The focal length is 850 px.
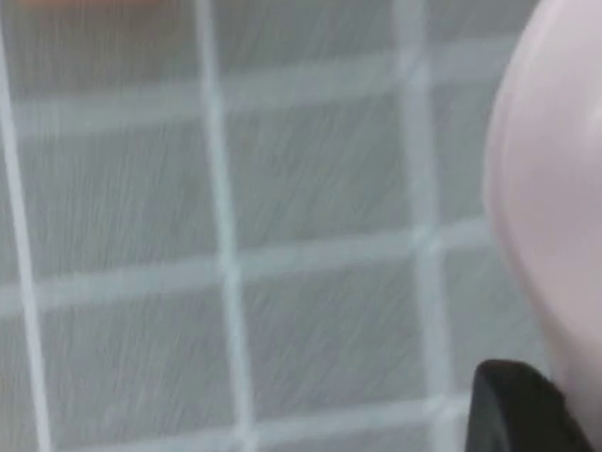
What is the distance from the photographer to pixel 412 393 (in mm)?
218

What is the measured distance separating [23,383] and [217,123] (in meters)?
0.079

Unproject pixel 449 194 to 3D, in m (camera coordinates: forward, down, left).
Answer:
(0.218, -0.008, -0.037)

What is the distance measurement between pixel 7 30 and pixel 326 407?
0.121 m

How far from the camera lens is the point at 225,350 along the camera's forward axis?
0.697ft

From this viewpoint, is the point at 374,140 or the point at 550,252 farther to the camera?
the point at 374,140

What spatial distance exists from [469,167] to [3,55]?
118mm

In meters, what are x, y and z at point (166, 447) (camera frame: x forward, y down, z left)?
(0.211, 0.055, 0.033)

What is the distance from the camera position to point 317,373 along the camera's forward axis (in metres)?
0.215

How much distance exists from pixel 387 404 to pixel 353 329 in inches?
0.81

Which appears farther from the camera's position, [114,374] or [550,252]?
[114,374]

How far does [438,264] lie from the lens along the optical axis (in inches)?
8.59

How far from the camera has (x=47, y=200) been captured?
20.6cm

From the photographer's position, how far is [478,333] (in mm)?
220

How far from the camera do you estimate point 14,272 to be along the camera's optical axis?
206 millimetres

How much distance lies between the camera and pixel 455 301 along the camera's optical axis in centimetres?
21.9

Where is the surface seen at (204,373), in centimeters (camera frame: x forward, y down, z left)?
(21.2, 3.7, 2.4)

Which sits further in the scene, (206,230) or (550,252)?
(206,230)

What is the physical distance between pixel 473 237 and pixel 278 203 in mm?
50

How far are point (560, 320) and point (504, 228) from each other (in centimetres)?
1.5

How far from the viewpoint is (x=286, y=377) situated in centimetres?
21.4
